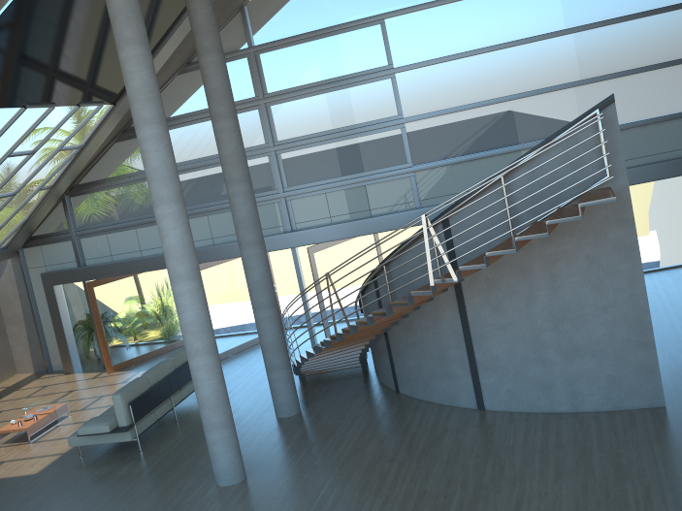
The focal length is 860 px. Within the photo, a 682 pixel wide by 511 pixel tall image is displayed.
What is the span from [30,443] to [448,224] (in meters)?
7.78

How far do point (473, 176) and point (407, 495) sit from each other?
7.64 m

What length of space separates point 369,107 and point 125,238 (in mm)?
5760

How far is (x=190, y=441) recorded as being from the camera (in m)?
12.2

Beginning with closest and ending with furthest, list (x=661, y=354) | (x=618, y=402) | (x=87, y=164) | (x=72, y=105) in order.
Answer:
1. (x=618, y=402)
2. (x=661, y=354)
3. (x=72, y=105)
4. (x=87, y=164)

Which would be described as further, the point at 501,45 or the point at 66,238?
the point at 66,238

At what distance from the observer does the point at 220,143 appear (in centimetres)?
1202

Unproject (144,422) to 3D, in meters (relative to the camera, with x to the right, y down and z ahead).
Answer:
(-2.90, 2.46, 12.52)

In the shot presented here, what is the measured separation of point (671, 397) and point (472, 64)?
23.0ft

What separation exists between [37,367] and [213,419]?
34.7 feet

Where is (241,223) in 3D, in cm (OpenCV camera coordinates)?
(-142, -46, 1215)

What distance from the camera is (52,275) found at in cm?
1806

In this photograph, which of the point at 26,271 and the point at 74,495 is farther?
the point at 26,271

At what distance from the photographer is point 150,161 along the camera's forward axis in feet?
32.1

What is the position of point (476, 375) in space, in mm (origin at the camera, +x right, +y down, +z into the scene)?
(1729, 1538, 11177)

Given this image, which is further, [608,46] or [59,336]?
[59,336]

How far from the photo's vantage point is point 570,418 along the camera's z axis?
10413 mm

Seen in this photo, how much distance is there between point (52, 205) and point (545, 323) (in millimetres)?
11119

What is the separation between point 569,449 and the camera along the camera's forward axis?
9520 mm

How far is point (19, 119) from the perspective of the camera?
1286cm

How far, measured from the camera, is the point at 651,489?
8275mm

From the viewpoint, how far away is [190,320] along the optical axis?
10.0 metres

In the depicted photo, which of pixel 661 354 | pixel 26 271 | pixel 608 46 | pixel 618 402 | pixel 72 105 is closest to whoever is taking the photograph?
pixel 618 402
